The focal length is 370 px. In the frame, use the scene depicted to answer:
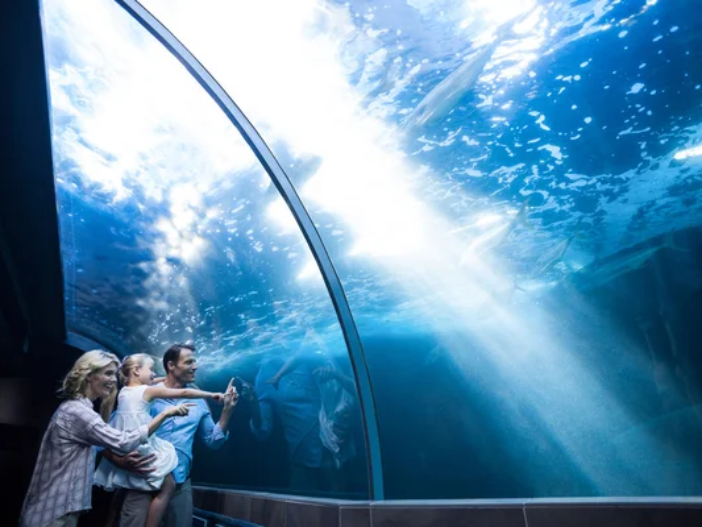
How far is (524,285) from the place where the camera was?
65.9ft

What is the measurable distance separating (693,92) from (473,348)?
73.1 ft

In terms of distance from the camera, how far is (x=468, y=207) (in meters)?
12.2

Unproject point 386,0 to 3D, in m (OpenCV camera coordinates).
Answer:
(0.57, -4.17, 5.89)

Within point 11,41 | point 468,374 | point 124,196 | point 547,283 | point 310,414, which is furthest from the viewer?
point 468,374

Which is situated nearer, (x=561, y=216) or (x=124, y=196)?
(x=124, y=196)

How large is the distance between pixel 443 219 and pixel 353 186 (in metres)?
4.44

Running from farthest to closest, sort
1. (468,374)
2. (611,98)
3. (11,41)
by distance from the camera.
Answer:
1. (468,374)
2. (611,98)
3. (11,41)

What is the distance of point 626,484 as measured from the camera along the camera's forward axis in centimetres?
2680

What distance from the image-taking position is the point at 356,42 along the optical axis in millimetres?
6378

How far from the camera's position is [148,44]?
4814mm

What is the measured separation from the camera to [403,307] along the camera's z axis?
1959 centimetres

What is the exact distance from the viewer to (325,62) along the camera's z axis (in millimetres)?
6406

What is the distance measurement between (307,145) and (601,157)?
362 inches

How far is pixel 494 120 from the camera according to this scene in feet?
29.6

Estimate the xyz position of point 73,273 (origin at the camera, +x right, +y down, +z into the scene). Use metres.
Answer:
(-6.04, 0.21, 8.24)

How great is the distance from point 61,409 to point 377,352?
24539 millimetres

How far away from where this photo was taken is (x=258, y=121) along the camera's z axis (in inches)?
220

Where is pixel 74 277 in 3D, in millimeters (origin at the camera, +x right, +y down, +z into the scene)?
(-6088, 304, 8353)

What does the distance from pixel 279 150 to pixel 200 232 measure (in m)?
3.33

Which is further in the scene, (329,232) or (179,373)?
(329,232)

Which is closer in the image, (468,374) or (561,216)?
(561,216)

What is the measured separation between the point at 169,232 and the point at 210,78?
527 cm
